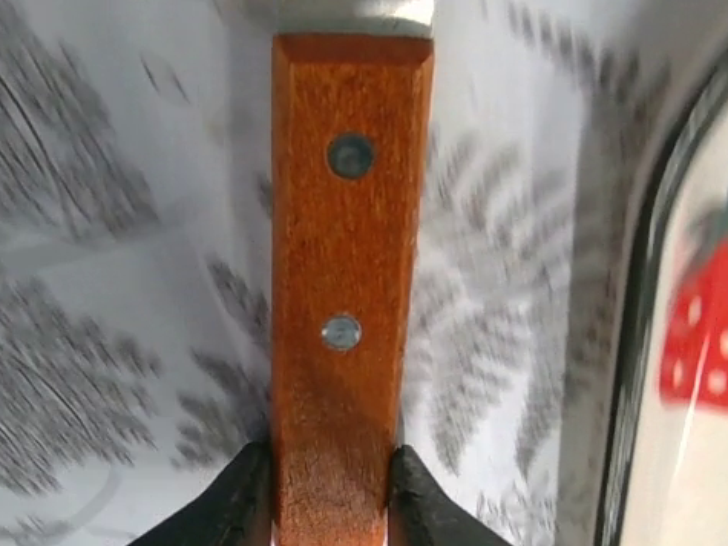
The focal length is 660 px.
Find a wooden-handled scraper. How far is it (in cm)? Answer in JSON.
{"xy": [354, 43], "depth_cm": 9.3}
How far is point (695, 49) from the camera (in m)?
0.102
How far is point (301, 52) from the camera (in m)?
0.091
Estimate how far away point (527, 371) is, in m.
0.140
